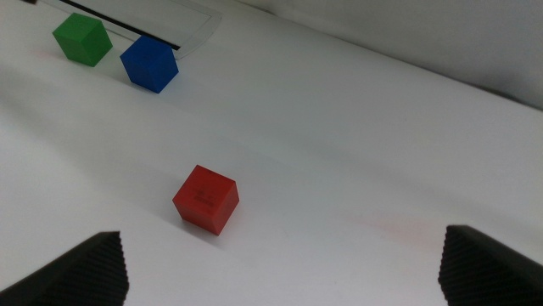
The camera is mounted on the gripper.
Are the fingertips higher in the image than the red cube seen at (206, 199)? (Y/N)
N.
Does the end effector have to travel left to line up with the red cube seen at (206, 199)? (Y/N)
Y.
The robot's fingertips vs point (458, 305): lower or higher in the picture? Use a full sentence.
In the picture, the robot's fingertips appear higher than point (458, 305).
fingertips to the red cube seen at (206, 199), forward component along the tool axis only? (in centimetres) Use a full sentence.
In the gripper's forward direction, the gap from the tips to the red cube seen at (206, 199) measures 25.6 cm.
